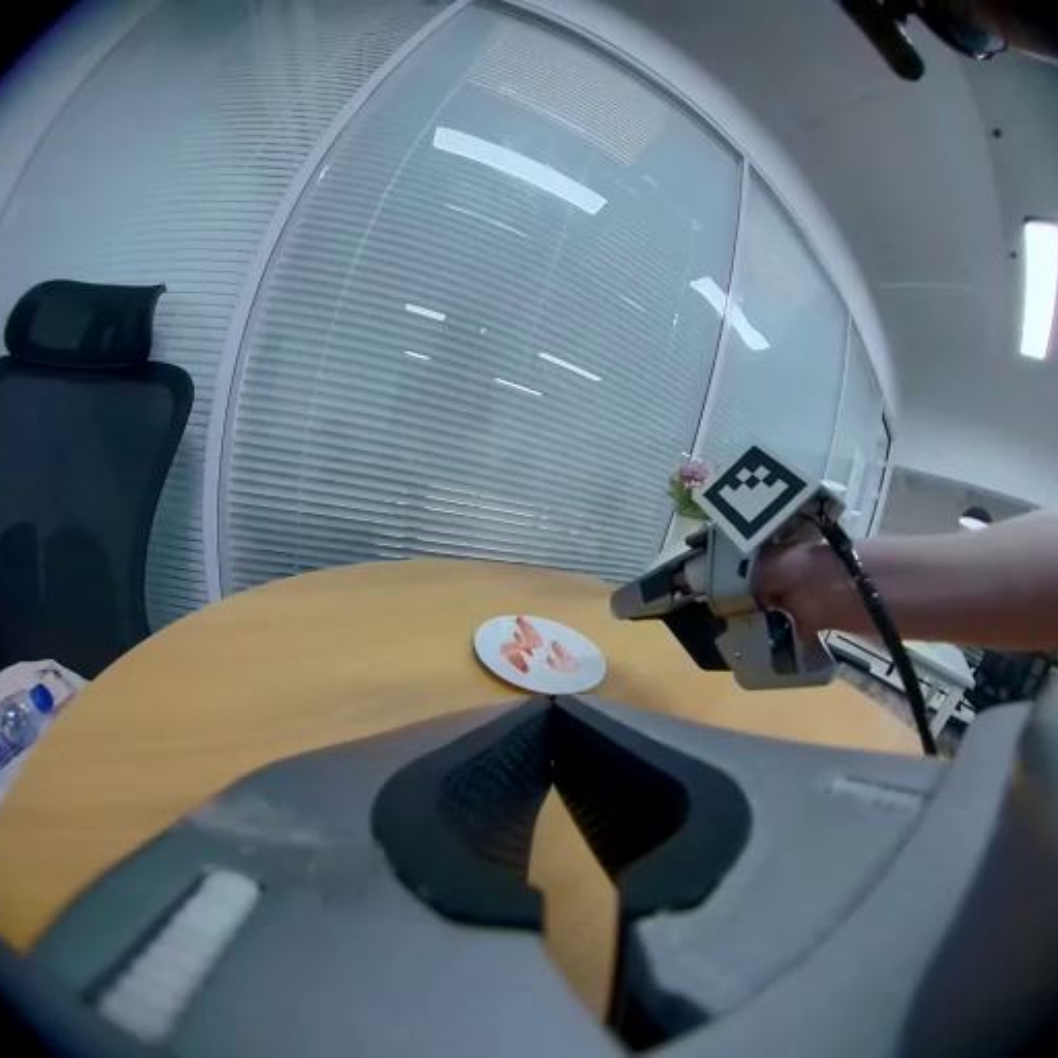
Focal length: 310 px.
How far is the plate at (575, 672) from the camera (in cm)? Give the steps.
Real span: about 15.2 cm
Opposite edges: (473, 639), (603, 672)
Span in pixels = sqrt((603 - 473)^2 + (672 - 639)^2) = 134 px
Distance = focal length * real span / span in pixels = 310 * 15.2 / 134 = 35.2 cm
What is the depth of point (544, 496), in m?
0.694
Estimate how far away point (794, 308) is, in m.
0.868
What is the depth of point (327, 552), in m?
0.545
